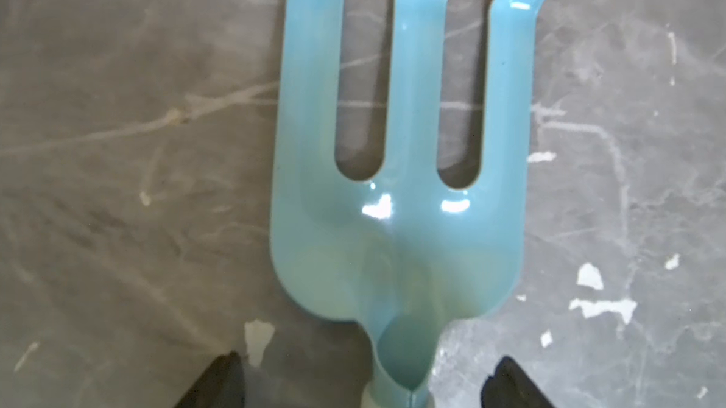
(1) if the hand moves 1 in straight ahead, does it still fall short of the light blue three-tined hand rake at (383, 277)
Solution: no
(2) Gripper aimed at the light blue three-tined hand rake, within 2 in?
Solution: yes
